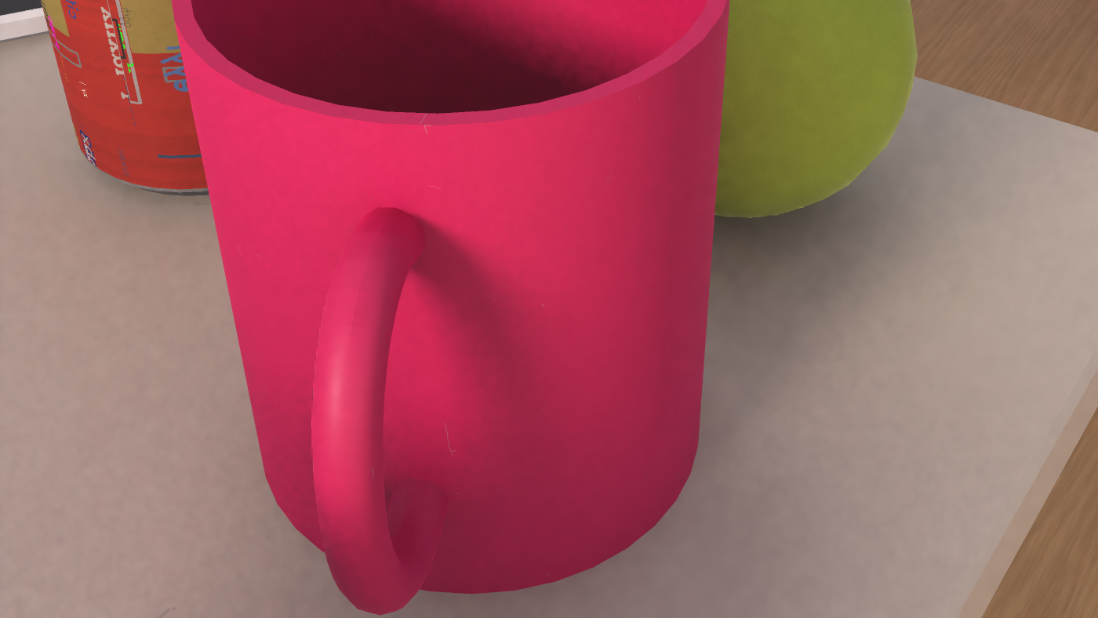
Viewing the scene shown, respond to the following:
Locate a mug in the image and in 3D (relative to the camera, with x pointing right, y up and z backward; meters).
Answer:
(499, 286), at (-0.008, 0.003, -0.231)

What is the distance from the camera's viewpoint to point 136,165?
364mm

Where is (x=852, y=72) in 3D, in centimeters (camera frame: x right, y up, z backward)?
(6.4, 5.0, -31.9)

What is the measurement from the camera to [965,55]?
176.7cm

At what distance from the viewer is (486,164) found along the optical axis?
0.708 feet

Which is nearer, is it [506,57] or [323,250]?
[323,250]

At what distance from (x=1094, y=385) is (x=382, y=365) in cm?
18.8

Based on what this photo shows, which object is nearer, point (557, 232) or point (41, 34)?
point (557, 232)

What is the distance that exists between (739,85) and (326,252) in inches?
4.67

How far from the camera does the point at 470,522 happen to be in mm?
265

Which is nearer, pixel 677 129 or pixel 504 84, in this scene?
pixel 677 129

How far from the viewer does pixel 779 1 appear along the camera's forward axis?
0.314m

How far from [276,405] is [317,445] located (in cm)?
6.2

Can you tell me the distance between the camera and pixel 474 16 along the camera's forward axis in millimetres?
298

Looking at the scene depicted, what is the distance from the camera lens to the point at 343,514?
0.211 m

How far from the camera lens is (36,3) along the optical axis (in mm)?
430

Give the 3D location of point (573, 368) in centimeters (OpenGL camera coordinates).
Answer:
(0.4, -1.0, -24.7)

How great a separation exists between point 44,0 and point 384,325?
186mm
